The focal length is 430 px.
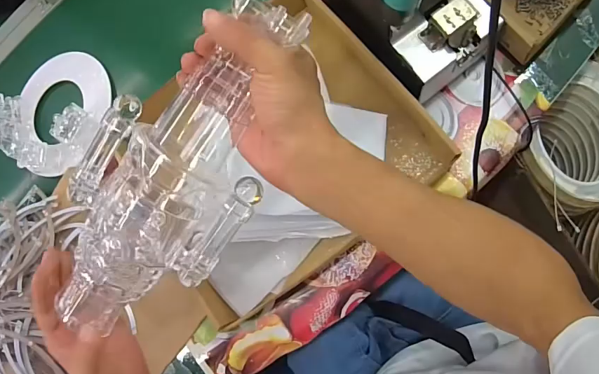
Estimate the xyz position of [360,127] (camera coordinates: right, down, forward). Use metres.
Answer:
(0.066, -0.063, 0.459)

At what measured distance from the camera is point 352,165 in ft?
0.89

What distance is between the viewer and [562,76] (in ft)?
1.52

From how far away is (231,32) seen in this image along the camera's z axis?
0.25 metres

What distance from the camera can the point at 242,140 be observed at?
0.955ft

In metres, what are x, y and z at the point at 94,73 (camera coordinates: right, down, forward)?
(-0.294, -0.160, 0.555)

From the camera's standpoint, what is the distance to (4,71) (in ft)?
2.00

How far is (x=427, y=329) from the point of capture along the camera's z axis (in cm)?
48.6

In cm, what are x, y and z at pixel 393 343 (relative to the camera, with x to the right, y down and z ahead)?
(13.7, 22.3, 57.5)

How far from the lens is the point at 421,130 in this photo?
1.496 feet

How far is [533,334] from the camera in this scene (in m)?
0.28

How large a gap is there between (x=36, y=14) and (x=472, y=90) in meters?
0.70

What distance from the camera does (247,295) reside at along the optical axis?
0.46 m
